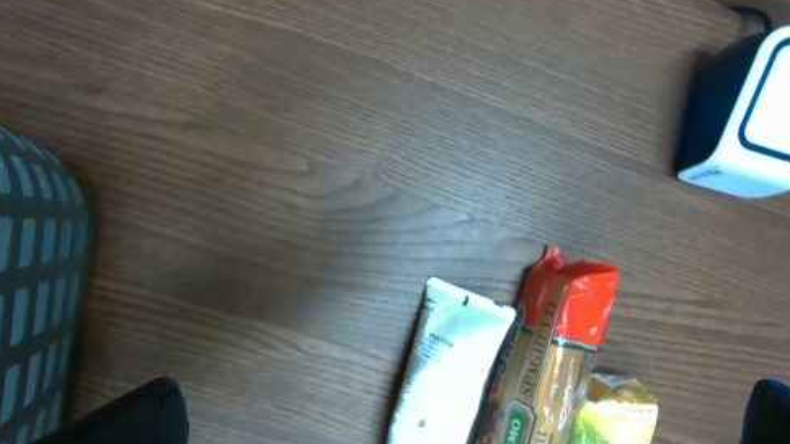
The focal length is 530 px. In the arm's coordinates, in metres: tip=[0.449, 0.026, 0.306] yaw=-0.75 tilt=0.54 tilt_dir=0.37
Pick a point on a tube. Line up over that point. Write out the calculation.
Tube: pixel (462, 320)
Spot straight below the gripper: (349, 274)
Error right in the image ≈ 0.077 m
Error up in the image ≈ -0.030 m
Image right, in the arm's axes = (cos(yaw), sin(yaw)) = (cos(-0.75), sin(-0.75)) = (0.732, -0.682)
Image up, in the arm's axes = (-sin(yaw), cos(yaw)) = (0.682, 0.732)
Move = error right × image right + error up × image up = 0.077 × (0.732, -0.682) + (-0.030) × (0.682, 0.732) = (0.036, -0.074) m
New position = tip + move = (0.449, 0.026) + (0.036, -0.074) = (0.485, -0.048) m
Length of the move = √(0.036² + (-0.074)²) = 0.082 m
Lined up already (within 0.02 m)? 0.082 ≥ 0.02, so no
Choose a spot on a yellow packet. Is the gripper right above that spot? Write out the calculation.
Yellow packet: pixel (614, 418)
Spot straight below the gripper: (349, 274)
Error right in the image ≈ 0.200 m
Error up in the image ≈ -0.109 m
Image right, in the arm's axes = (cos(yaw), sin(yaw)) = (cos(-0.75), sin(-0.75)) = (0.732, -0.682)
Image up, in the arm's axes = (-sin(yaw), cos(yaw)) = (0.682, 0.732)
Move = error right × image right + error up × image up = 0.200 × (0.732, -0.682) + (-0.109) × (0.682, 0.732) = (0.072, -0.216) m
New position = tip + move = (0.449, 0.026) + (0.072, -0.216) = (0.521, -0.190) m
Length of the move = √(0.072² + (-0.216)²) = 0.228 m
Lined up (within 0.02 m)? 0.228 ≥ 0.02, so no
